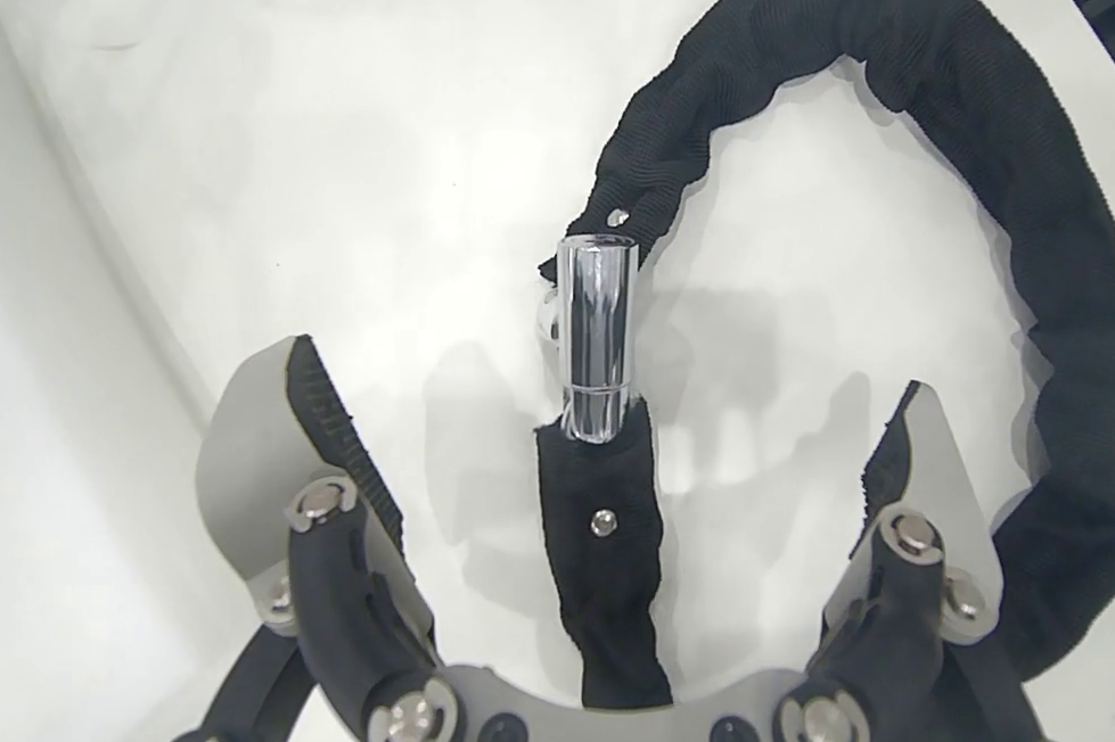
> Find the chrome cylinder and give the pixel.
(598, 338)
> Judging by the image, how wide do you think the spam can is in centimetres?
Spam can not found
